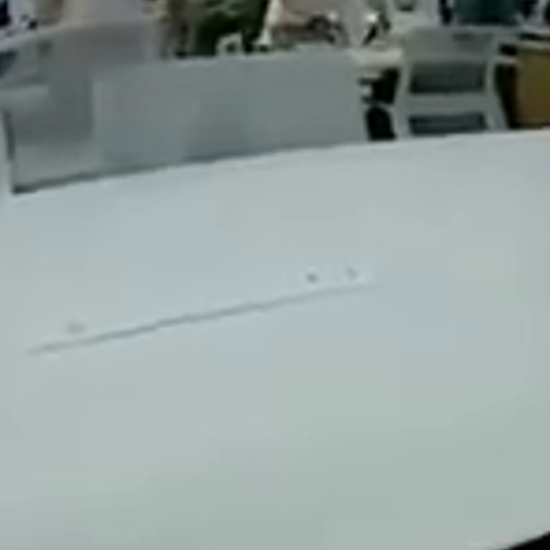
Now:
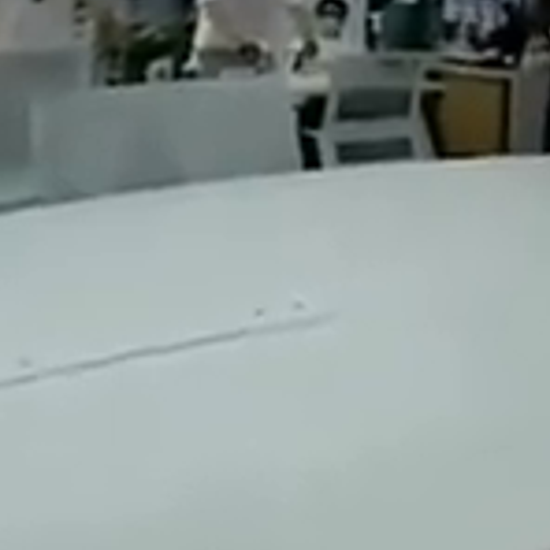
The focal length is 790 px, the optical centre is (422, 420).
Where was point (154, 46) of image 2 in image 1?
[224, 22]
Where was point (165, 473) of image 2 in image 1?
[204, 437]
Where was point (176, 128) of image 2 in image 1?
[241, 101]
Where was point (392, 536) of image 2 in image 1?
[425, 503]
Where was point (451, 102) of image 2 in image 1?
[526, 76]
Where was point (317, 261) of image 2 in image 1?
[375, 231]
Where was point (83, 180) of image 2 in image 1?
[147, 153]
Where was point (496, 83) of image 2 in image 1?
out of view
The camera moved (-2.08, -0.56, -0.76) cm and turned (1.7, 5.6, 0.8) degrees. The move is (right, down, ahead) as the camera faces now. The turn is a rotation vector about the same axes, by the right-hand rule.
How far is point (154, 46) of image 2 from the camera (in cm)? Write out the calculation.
Match in image 1: (224, 22)
Lens distortion: too large to triangulate
Depth ~ 295.5 cm
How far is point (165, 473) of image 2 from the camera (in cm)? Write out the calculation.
Match in image 1: (204, 437)
Lens distortion: too large to triangulate
Depth ~ 44.2 cm
